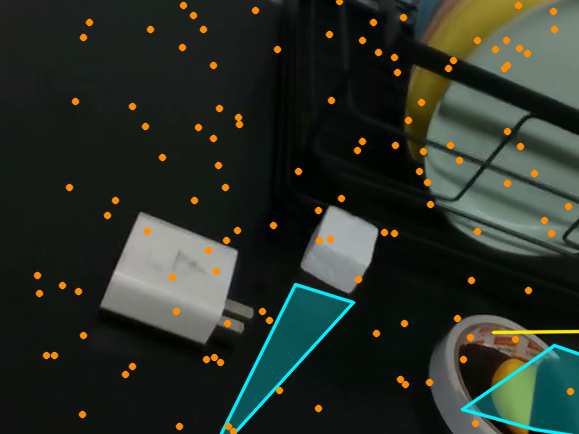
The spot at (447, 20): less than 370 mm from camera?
Nope.

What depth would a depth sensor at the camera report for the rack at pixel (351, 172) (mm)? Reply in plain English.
In this image, the depth of the rack at pixel (351, 172) is roughly 469 mm.

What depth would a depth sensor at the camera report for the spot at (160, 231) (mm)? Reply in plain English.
The z-distance from the camera to the spot at (160, 231) is 366 mm.

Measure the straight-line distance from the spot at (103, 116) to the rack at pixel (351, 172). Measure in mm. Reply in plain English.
The spot at (103, 116) and the rack at pixel (351, 172) sit about 161 mm from each other.

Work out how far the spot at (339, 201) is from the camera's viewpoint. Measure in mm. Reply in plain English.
From where the picture was taken, the spot at (339, 201) is about 464 mm away.

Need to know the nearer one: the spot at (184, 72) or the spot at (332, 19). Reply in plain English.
When the spot at (184, 72) and the spot at (332, 19) are compared by distance to the camera, the closer is the spot at (184, 72).

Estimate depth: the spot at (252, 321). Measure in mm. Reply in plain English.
The distance between the lens and the spot at (252, 321) is 386 mm.

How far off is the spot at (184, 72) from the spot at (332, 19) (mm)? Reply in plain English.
Straight-line distance, the spot at (332, 19) to the spot at (184, 72): 189 mm.

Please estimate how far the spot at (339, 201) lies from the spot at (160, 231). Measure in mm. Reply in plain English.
From the spot at (339, 201) to the spot at (160, 231) it is 140 mm.

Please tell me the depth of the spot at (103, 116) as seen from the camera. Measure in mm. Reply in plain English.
The spot at (103, 116) lies at roughly 461 mm from the camera.

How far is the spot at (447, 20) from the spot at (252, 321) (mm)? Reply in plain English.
In the real scene, the spot at (447, 20) and the spot at (252, 321) are separated by 227 mm, point to point.

